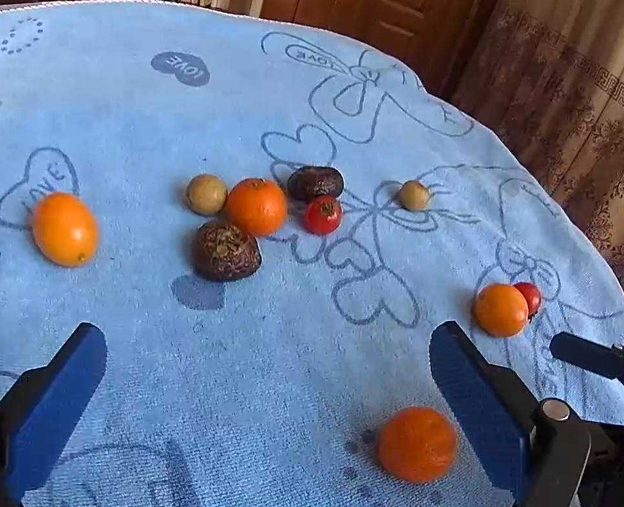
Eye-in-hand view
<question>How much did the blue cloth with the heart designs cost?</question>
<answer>The photo can't tell me what the cloth cost.</answer>
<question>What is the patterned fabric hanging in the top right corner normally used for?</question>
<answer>Covering a window or doorway</answer>
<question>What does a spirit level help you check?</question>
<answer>Whether a surface is level</answer>
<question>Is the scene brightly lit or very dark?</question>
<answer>Brightly lit</answer>
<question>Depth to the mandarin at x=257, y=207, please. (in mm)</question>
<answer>243</answer>
